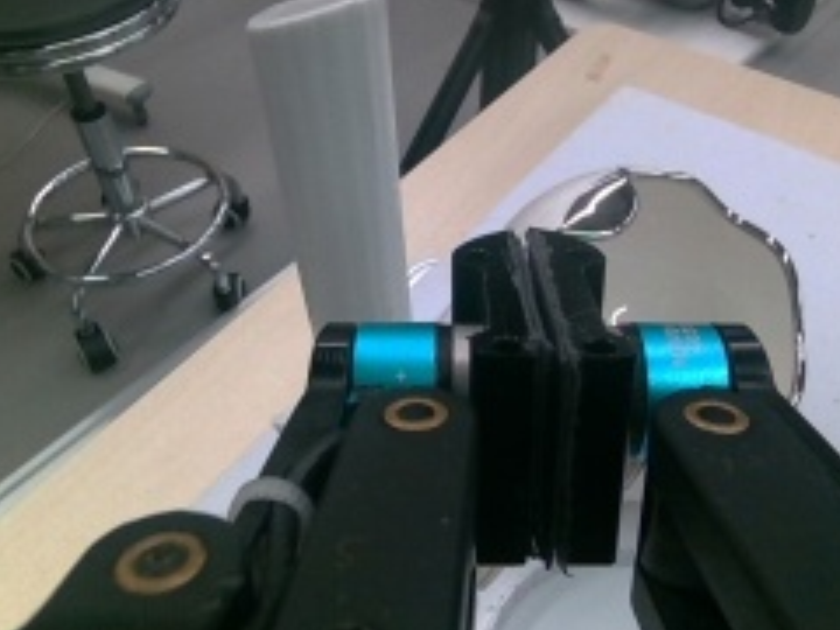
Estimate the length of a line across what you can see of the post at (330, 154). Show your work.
Real size: about 1.9 cm
Opposite edges: (275, 159), (397, 149)
Size in pixels = sqrt((397 - 275)^2 + (159 - 149)^2) = 122 px
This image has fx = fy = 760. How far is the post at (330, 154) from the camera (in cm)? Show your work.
Distance = focal length * real size / size in pixels = 760 * 1.9 / 122 = 11.8 cm
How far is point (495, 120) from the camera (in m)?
0.555
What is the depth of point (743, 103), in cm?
57.7
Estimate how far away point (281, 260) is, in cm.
131.1
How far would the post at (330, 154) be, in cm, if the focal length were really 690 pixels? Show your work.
Distance = focal length * real size / size in pixels = 690 * 1.9 / 122 = 10.7 cm
